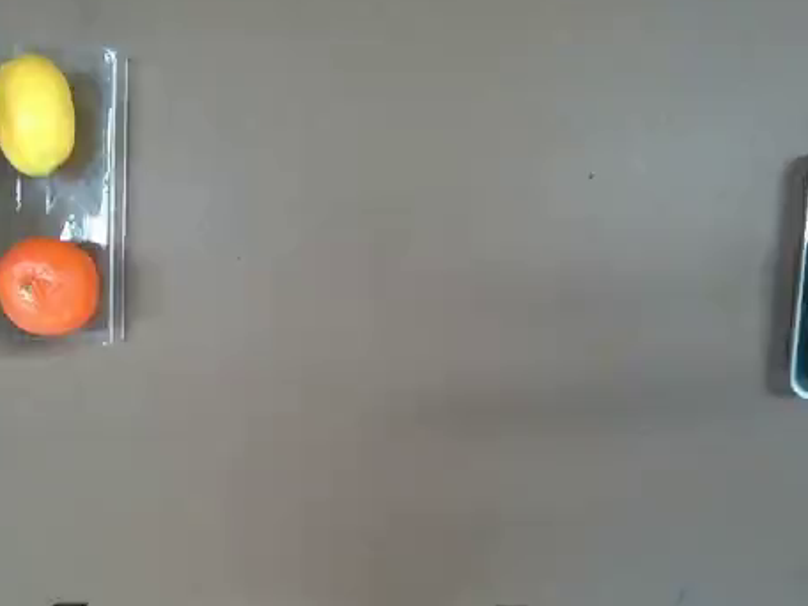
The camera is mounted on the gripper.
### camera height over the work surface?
Approx. 57.9 cm.

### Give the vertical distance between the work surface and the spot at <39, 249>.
Approx. 7.0 cm.

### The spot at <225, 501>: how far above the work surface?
Approx. 0.0 cm.

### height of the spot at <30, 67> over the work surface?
Approx. 6.9 cm.

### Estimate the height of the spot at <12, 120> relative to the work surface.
Approx. 7.6 cm.

